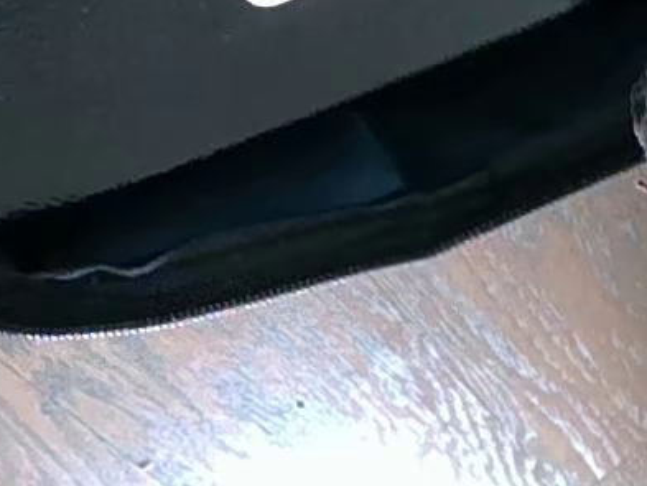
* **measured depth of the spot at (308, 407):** 0.476 metres
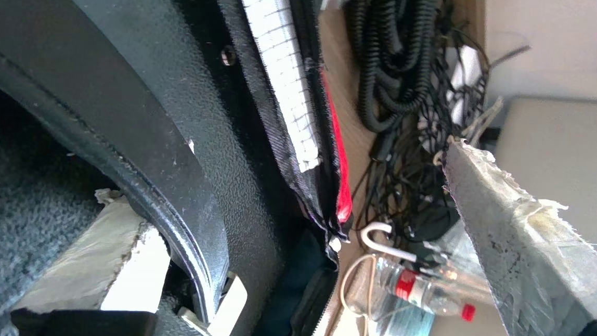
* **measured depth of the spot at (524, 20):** 0.717 metres
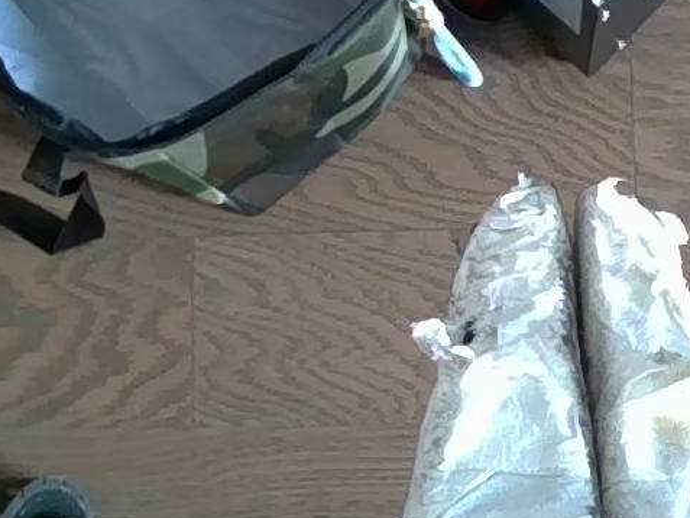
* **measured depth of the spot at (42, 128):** 0.512 metres
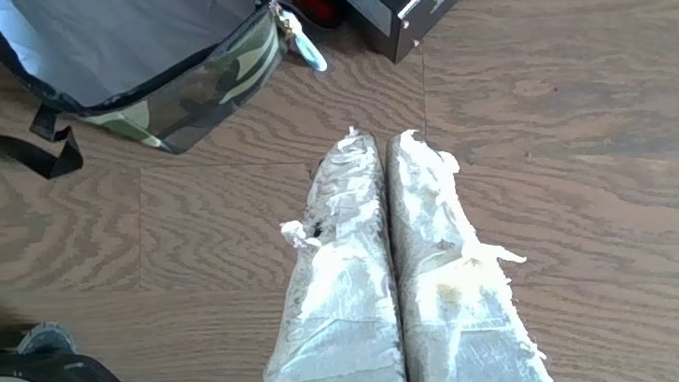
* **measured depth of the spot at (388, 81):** 0.619 metres
